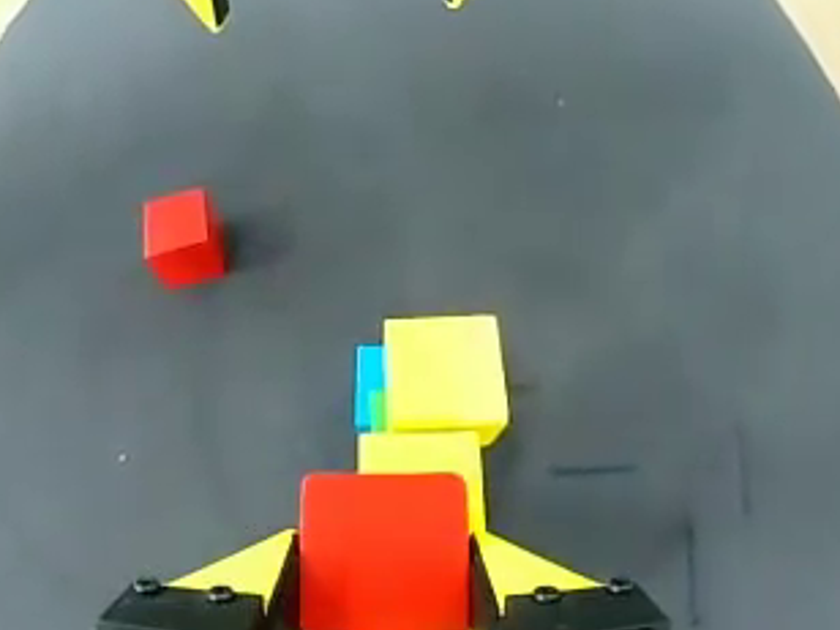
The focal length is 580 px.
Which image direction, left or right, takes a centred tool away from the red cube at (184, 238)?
right

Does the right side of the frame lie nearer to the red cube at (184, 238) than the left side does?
no

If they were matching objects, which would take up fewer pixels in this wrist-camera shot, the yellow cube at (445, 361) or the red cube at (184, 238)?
the red cube

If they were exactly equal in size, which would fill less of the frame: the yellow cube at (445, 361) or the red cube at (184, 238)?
the red cube

